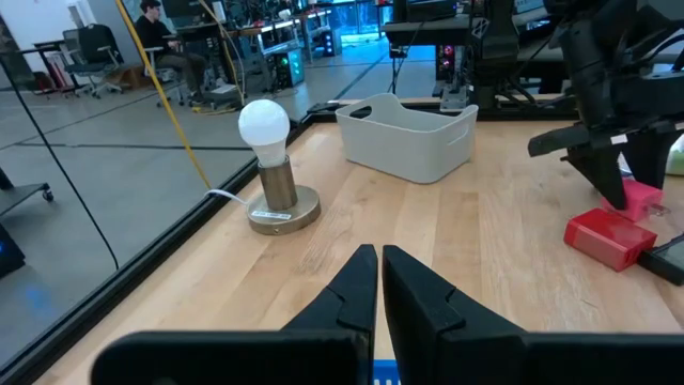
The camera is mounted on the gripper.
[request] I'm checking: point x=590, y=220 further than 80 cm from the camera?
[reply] no
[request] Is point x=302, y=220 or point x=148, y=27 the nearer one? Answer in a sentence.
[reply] Looking at point x=302, y=220 and point x=148, y=27, what sits nearer the lens is point x=302, y=220.
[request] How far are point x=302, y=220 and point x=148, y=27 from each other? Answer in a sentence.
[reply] Point x=302, y=220 and point x=148, y=27 are 427 cm apart.
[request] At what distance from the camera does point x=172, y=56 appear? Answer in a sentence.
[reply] The z-distance from the camera to point x=172, y=56 is 374 cm.
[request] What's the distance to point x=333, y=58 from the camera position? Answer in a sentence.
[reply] Looking through the camera, point x=333, y=58 is about 527 cm away.
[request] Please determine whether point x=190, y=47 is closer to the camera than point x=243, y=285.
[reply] no
